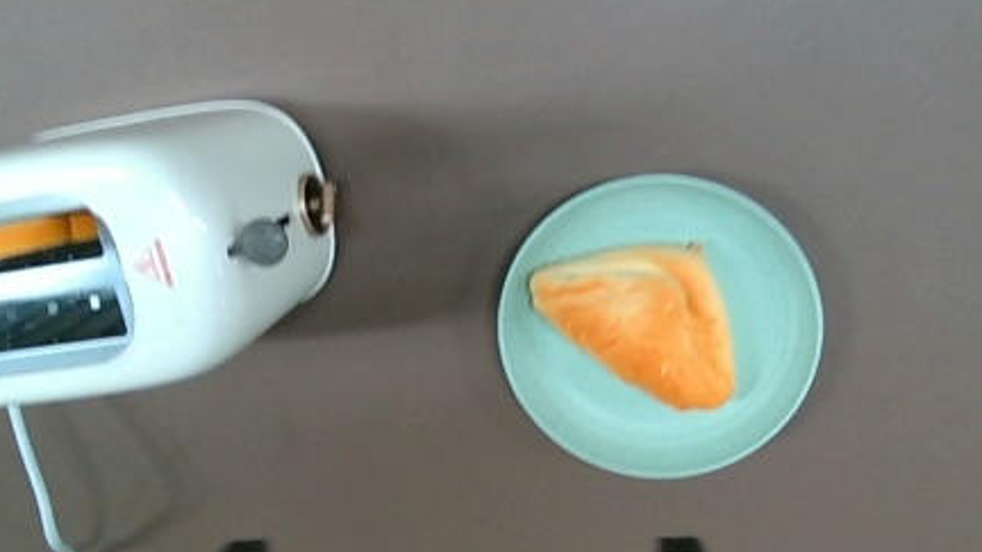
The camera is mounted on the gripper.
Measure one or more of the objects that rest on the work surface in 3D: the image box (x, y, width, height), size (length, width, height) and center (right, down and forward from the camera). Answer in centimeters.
- mint green plate: [498, 175, 325, 304]; [19.9, 19.5, 1.7]; [10.6, 3.4, 55.8] cm

